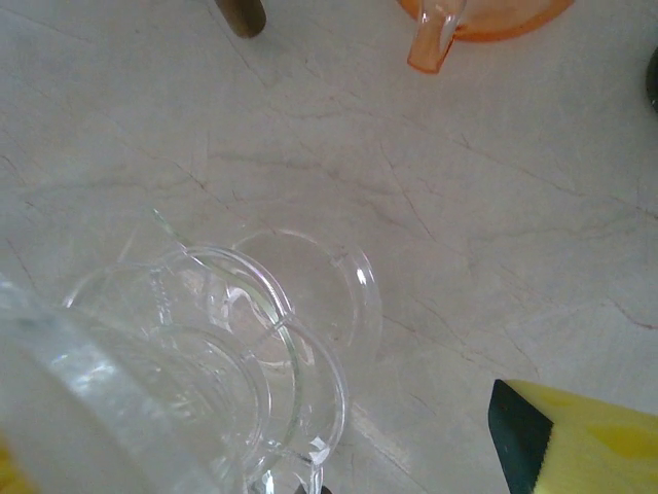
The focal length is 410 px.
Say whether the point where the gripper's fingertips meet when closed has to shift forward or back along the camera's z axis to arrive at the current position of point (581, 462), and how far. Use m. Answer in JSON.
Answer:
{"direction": "back", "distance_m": 0.031}

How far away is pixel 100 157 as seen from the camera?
24.5 centimetres

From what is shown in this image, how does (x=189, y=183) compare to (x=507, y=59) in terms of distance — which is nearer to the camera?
(x=507, y=59)

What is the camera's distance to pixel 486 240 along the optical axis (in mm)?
209

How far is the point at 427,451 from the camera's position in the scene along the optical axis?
0.730 ft

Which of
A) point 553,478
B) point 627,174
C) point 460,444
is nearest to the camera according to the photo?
point 553,478

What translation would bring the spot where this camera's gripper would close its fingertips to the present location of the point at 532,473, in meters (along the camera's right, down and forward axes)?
(0.038, 0.008, -0.017)

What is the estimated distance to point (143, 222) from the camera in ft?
0.795

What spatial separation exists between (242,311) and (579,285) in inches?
7.14

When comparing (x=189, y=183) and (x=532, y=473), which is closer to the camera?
(x=532, y=473)

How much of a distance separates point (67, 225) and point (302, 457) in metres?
0.203

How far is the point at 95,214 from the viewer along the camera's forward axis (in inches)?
9.75

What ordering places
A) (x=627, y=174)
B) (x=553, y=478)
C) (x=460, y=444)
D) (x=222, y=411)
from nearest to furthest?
(x=553, y=478) < (x=627, y=174) < (x=460, y=444) < (x=222, y=411)

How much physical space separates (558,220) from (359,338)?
120 mm

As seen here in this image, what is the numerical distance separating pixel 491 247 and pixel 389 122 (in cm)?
8.5

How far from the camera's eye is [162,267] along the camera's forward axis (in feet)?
0.797

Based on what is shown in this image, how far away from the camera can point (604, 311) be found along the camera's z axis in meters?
0.202

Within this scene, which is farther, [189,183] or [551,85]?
[189,183]

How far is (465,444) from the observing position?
0.219 m

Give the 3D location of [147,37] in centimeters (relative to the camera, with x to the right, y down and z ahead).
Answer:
(-10.3, -12.3, 23.4)

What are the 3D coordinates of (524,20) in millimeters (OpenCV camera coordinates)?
(99, -112, 197)

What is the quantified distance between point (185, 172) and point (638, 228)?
24.2 centimetres

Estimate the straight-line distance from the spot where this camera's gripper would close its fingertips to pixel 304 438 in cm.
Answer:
16.3

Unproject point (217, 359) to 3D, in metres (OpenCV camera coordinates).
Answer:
(-0.064, 0.067, 0.242)

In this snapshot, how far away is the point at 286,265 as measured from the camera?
0.751 feet

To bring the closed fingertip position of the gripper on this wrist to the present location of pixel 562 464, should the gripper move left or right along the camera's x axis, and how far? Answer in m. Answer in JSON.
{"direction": "right", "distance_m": 0.038}

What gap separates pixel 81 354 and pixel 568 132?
31.4cm
